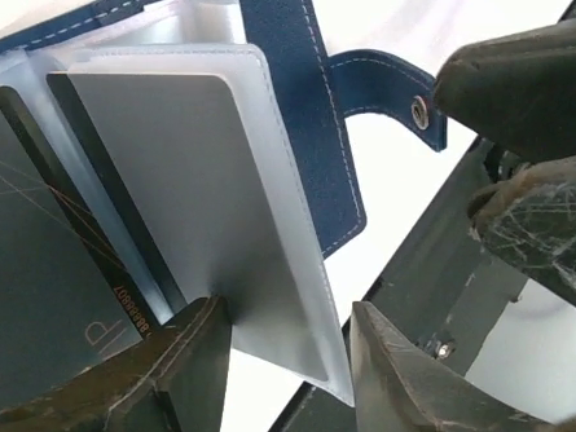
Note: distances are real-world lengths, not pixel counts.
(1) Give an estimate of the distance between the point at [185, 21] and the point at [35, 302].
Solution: 8.2 centimeters
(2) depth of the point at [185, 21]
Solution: 15.2 centimeters
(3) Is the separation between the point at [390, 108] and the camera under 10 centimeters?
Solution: No
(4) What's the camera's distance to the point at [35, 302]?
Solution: 13.9 centimeters
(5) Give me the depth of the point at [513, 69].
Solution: 12.0 centimeters
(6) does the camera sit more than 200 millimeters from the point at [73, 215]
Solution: No
